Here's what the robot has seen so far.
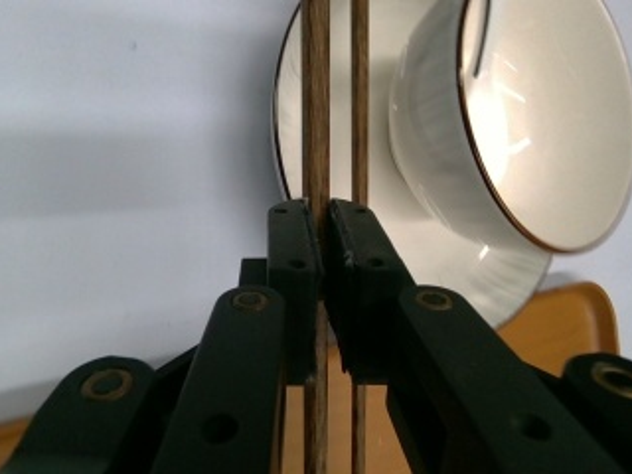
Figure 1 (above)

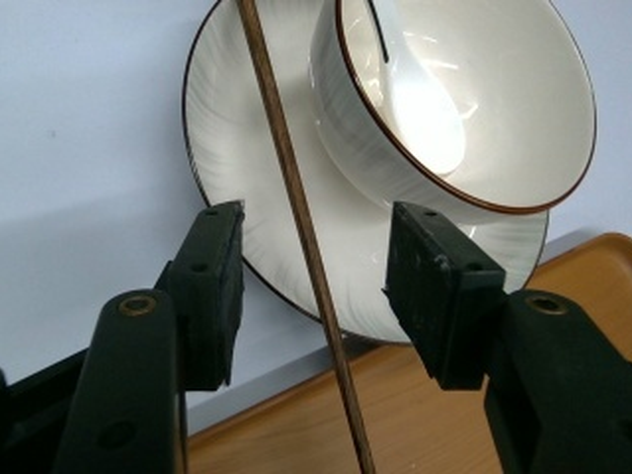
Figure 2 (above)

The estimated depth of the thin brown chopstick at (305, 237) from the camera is 150mm.
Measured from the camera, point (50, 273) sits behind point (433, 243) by 59mm.
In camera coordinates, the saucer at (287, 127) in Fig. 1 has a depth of 154mm.
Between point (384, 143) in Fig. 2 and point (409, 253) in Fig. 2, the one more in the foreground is point (409, 253) in Fig. 2.
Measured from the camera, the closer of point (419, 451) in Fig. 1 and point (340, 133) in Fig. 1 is point (419, 451) in Fig. 1.
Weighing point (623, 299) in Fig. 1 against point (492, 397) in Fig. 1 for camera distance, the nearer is point (492, 397) in Fig. 1.
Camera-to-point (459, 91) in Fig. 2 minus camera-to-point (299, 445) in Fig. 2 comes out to 39mm.
